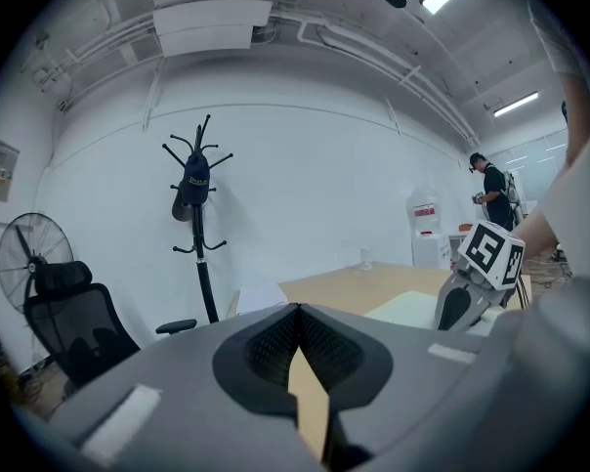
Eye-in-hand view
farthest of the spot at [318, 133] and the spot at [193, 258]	The spot at [318, 133]
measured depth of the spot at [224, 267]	0.820 metres
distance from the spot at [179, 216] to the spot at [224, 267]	0.387 metres
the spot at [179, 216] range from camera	0.687 metres
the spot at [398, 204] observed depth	1.204 metres
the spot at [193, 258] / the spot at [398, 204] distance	1.680 metres
